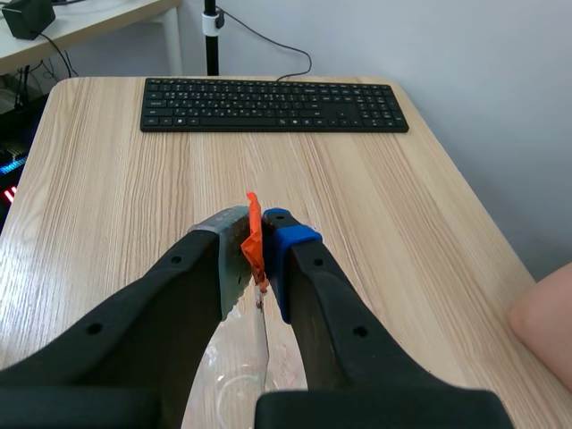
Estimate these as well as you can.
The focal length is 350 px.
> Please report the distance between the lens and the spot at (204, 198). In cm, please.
43.7 cm
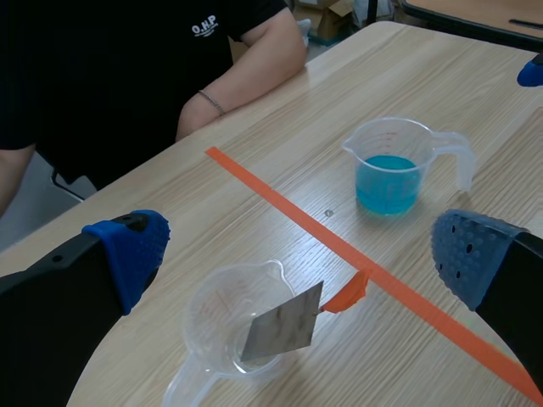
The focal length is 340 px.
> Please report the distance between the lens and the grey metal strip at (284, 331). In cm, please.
25.2 cm
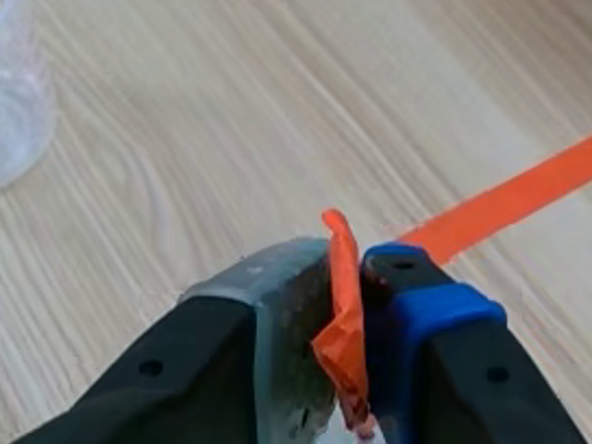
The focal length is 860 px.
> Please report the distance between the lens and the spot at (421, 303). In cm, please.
10.4 cm
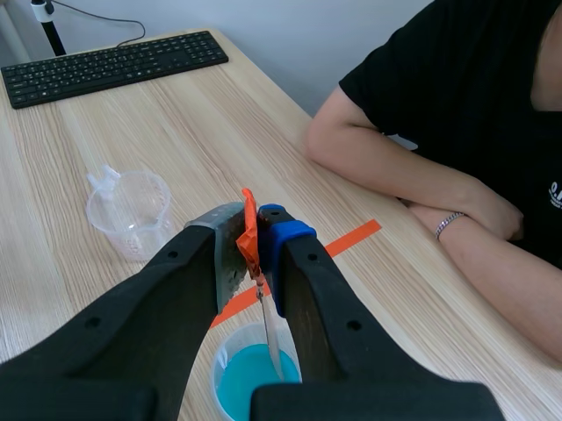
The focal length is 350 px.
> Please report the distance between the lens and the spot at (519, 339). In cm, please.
43.1 cm
